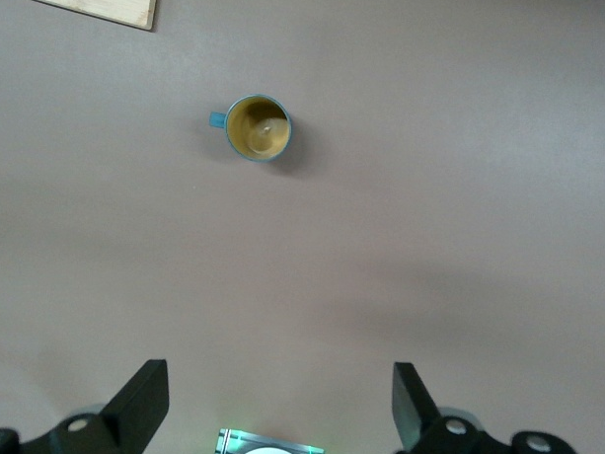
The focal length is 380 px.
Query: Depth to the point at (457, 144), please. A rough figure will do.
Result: about 56 centimeters
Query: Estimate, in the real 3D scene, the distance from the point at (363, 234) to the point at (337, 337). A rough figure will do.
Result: about 18 centimeters
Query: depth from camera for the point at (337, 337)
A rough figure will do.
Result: about 63 centimeters
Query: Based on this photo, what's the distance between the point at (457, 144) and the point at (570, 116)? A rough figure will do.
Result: about 17 centimeters
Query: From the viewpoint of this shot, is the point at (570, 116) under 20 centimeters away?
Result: no
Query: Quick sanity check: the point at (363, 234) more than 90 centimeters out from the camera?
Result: no
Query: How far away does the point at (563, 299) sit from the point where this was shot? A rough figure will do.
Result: about 61 centimeters
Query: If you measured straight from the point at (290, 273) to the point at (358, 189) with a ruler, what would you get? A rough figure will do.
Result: about 17 centimeters
